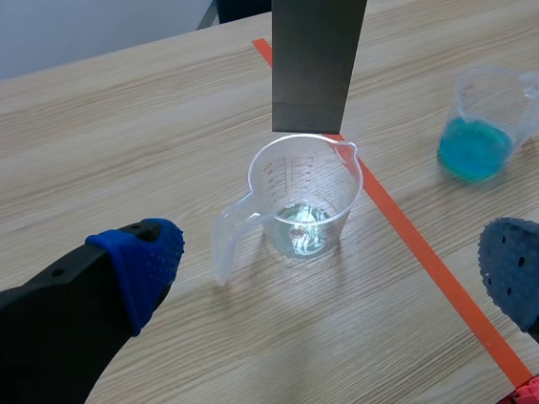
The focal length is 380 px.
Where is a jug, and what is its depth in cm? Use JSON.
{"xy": [305, 176], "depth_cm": 36.5}
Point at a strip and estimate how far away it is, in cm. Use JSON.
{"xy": [503, 354], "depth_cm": 31.7}
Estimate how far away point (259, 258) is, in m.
0.36
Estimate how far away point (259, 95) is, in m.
0.49
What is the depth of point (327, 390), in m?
0.30
